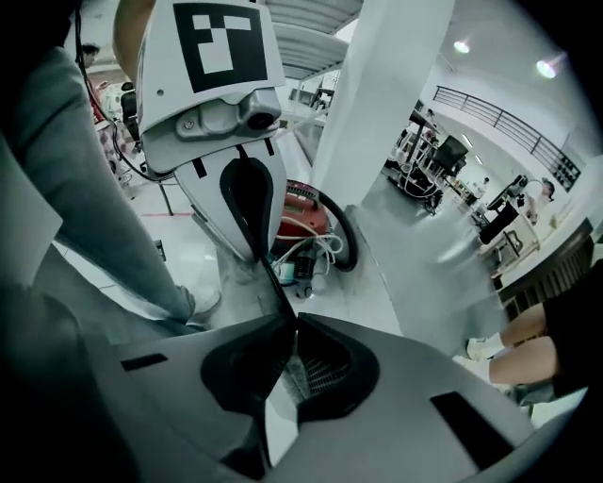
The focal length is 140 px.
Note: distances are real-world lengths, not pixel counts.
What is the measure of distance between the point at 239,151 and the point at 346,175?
23.49 inches

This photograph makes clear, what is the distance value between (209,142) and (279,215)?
0.09 meters

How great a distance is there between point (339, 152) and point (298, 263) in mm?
459

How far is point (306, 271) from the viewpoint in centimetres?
35.6

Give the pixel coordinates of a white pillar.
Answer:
(386,103)

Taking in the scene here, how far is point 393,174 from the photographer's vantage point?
1.42 m

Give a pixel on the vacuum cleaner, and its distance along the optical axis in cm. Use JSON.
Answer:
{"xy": [302, 212], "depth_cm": 40.2}

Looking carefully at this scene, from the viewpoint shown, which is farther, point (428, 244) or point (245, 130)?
point (428, 244)

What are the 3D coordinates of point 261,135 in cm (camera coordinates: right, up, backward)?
(-3.2, 8.8, -10.2)

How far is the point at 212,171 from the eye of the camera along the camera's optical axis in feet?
0.29

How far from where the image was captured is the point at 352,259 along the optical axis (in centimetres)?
59.4

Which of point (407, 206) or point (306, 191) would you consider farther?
point (407, 206)

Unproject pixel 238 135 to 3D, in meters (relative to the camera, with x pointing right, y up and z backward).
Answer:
(-0.045, 0.079, -0.088)

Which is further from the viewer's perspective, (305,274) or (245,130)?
(305,274)

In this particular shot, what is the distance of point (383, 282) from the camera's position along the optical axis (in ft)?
1.62

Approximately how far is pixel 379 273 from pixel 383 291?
73mm

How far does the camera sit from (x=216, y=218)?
99mm

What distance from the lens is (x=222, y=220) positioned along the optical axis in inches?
4.08

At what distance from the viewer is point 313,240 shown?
0.38 metres
